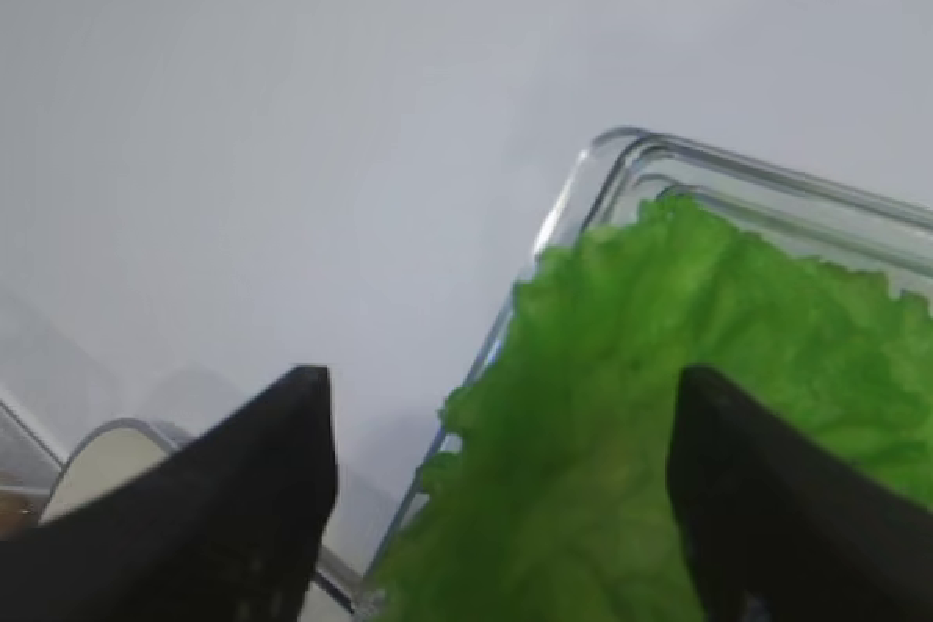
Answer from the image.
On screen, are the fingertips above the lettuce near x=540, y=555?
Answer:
Yes.
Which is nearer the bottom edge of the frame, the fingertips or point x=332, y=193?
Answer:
The fingertips.
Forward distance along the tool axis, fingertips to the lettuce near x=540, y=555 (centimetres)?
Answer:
0.6 cm.
